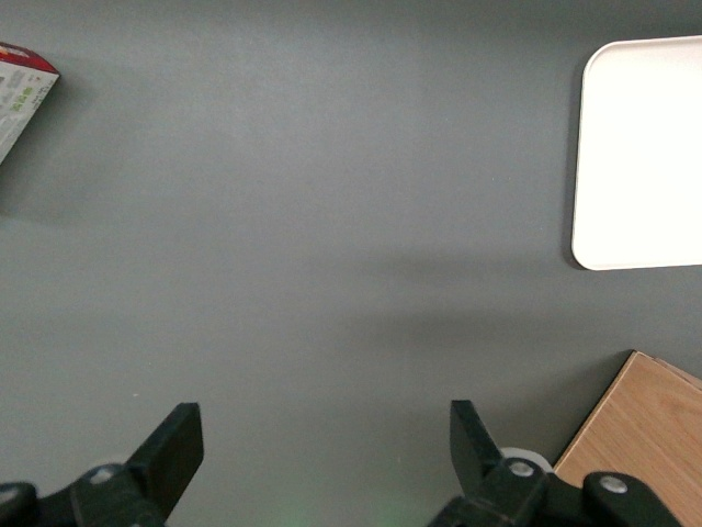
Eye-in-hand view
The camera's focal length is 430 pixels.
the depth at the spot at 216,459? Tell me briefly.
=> The spot at 216,459 sits 623 mm from the camera.
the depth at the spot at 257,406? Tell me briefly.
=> The spot at 257,406 sits 601 mm from the camera.
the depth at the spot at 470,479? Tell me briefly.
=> The spot at 470,479 sits 122 mm from the camera.
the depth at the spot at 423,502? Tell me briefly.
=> The spot at 423,502 sits 642 mm from the camera.
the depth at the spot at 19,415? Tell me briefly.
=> The spot at 19,415 sits 605 mm from the camera.
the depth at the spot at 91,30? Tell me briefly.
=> The spot at 91,30 sits 482 mm from the camera.
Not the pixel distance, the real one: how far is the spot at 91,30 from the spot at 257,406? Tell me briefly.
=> Measured point to point, the spot at 91,30 and the spot at 257,406 are 508 mm apart.
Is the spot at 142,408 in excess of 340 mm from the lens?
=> yes
